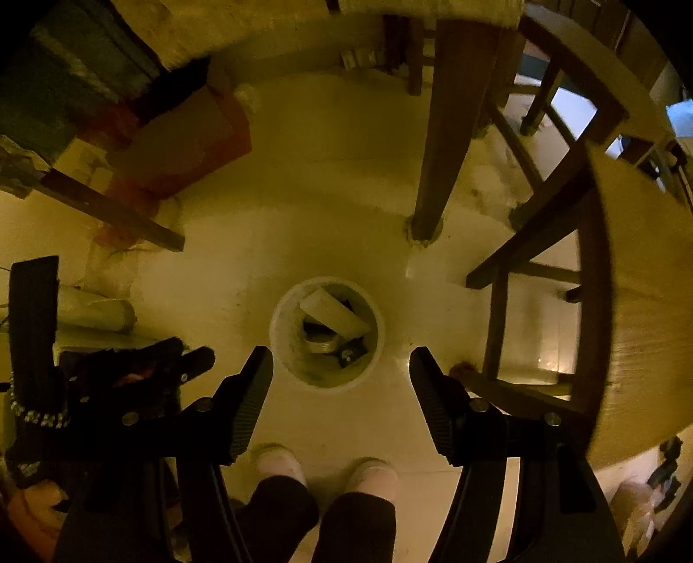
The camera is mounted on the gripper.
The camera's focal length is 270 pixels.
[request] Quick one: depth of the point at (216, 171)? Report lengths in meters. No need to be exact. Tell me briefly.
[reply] The distance between the lens and the point at (216, 171) is 0.69 meters.
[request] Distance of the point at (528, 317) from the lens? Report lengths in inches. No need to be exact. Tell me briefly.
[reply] The estimated depth of the point at (528, 317) from the camera is 19 inches.
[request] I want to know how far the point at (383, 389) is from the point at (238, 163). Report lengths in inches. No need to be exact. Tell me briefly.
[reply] Straight-line distance, the point at (383, 389) to the point at (238, 163): 28 inches.
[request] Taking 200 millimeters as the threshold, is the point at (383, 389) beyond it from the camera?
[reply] Yes.
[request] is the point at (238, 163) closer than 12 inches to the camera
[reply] No.
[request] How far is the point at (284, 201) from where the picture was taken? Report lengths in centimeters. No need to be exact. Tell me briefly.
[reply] The distance between the lens and the point at (284, 201) is 63 centimeters.
